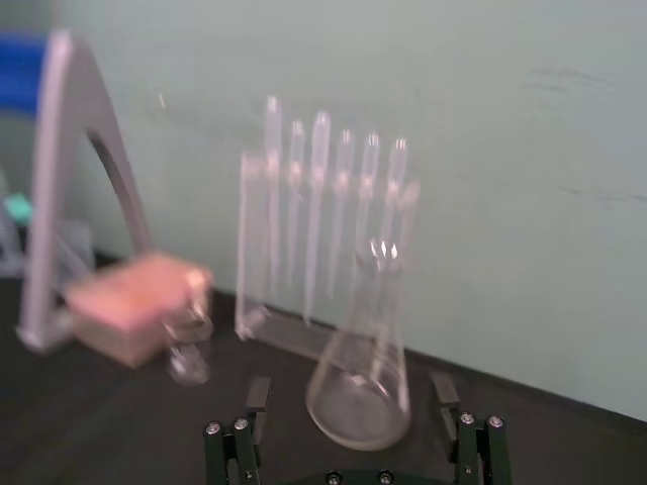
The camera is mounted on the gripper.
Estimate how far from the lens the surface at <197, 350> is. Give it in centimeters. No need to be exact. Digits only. 35
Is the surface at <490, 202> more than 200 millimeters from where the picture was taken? Yes.
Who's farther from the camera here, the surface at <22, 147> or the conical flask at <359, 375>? surface at <22, 147>
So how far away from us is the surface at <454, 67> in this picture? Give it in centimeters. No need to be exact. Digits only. 55
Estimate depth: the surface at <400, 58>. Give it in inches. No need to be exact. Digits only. 23
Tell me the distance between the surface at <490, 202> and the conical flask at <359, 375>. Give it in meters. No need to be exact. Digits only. 0.36
